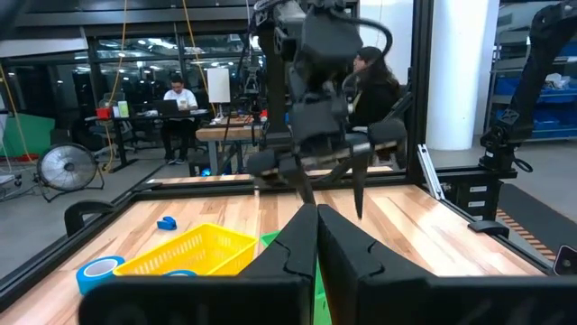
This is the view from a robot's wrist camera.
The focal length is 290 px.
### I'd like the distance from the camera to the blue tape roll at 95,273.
roughly 15.8 inches

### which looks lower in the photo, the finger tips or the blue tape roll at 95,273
the blue tape roll at 95,273

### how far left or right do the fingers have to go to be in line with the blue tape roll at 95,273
11.1 inches to the left

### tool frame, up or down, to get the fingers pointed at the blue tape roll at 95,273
down

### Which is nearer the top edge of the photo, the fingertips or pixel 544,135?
pixel 544,135

